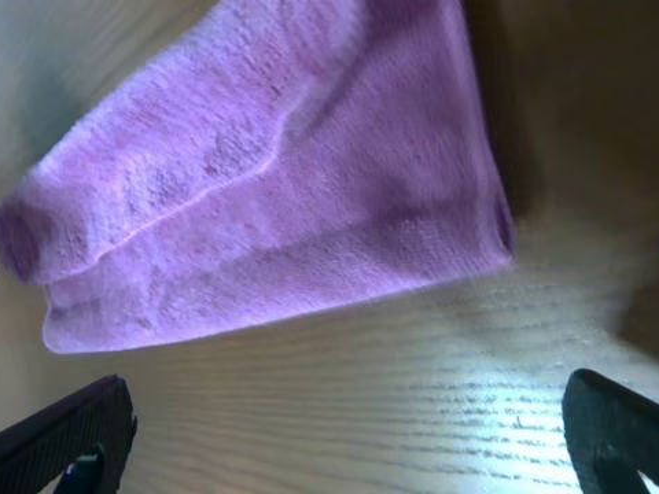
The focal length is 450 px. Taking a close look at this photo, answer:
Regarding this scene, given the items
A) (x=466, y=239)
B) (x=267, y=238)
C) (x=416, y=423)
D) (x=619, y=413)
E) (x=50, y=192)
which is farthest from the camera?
(x=50, y=192)

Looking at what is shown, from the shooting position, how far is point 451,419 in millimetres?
136

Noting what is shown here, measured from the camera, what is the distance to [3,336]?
1.388ft

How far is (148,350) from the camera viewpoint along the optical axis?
0.250 meters

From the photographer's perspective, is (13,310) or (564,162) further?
(13,310)

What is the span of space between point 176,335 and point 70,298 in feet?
0.336

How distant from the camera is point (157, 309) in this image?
0.216m

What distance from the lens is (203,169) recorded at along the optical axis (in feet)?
0.580

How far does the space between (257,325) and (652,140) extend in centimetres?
14.9

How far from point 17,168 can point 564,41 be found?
1.264 feet

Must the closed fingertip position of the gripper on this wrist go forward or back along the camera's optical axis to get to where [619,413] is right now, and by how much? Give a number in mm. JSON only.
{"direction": "back", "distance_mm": 22}

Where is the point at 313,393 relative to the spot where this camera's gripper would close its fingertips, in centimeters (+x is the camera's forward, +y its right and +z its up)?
(7.8, -0.8, -2.2)

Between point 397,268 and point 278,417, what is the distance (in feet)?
0.305

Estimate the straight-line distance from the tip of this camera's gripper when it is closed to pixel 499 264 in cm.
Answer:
5.9

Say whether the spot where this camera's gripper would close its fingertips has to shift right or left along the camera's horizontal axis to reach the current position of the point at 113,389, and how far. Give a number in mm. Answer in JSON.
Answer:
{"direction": "left", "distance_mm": 46}

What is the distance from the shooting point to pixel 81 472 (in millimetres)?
86

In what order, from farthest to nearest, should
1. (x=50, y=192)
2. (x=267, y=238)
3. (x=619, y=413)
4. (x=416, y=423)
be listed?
(x=50, y=192), (x=267, y=238), (x=416, y=423), (x=619, y=413)

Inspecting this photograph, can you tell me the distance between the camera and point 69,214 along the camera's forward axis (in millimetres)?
240

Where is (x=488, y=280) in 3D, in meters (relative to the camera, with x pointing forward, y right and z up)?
(0.124, 0.044, -0.009)

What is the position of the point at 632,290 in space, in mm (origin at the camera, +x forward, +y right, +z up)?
(102, 71, -10)

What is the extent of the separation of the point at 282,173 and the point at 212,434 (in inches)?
5.56

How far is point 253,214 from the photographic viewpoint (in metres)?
0.169

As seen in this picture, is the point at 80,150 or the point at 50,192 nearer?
the point at 80,150

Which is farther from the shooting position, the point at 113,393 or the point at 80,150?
the point at 80,150

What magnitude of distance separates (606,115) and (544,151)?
1.5 cm

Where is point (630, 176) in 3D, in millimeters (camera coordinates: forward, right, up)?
(99, 69, 16)

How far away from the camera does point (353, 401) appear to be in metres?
0.161
